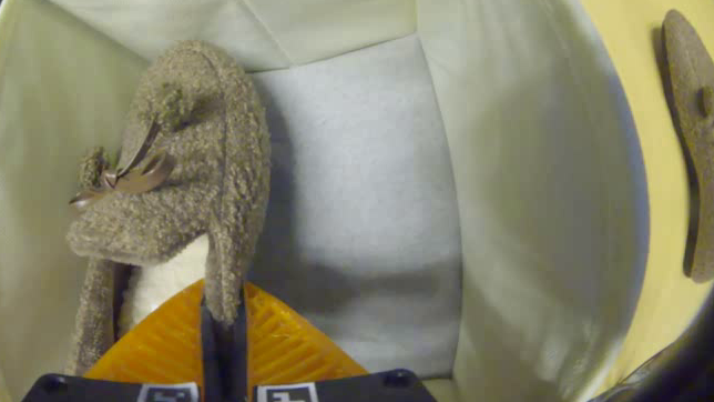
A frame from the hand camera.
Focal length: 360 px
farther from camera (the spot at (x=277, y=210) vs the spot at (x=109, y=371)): the spot at (x=277, y=210)
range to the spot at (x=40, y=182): 10 centimeters
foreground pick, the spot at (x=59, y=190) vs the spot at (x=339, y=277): the spot at (x=59, y=190)
